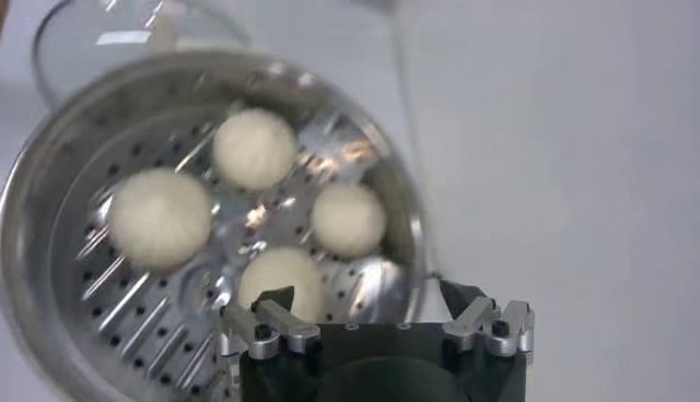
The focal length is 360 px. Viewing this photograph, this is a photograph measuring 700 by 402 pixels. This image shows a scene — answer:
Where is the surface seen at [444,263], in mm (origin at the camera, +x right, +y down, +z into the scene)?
(149, 92, 587)

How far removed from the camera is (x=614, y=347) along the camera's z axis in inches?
14.33

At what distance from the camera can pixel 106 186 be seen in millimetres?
293

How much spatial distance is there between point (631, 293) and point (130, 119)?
0.499m

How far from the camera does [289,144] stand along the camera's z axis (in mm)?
341

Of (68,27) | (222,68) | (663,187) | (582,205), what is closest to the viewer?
(222,68)

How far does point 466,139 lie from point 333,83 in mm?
248

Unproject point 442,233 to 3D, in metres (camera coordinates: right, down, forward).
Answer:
(0.149, 0.043, 0.600)

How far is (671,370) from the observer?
1.061 feet

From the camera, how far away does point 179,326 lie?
0.282 metres

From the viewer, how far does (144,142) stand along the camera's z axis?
31.9 centimetres

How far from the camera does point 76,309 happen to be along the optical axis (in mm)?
253

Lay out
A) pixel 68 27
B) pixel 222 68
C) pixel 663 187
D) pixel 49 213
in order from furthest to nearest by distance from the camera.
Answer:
pixel 68 27
pixel 663 187
pixel 222 68
pixel 49 213

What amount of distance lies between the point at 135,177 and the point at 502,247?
0.442 meters

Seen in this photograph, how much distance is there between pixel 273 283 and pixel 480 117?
422 mm

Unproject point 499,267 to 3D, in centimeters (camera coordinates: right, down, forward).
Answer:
(20.3, 8.3, 49.8)

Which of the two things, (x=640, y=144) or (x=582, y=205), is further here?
(x=582, y=205)

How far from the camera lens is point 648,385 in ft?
1.100

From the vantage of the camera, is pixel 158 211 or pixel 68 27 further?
pixel 68 27

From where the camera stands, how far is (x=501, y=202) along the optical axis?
50.6 cm

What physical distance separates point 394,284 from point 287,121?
0.198m

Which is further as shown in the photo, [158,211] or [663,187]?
[663,187]

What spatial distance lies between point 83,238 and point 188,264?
3.06 inches
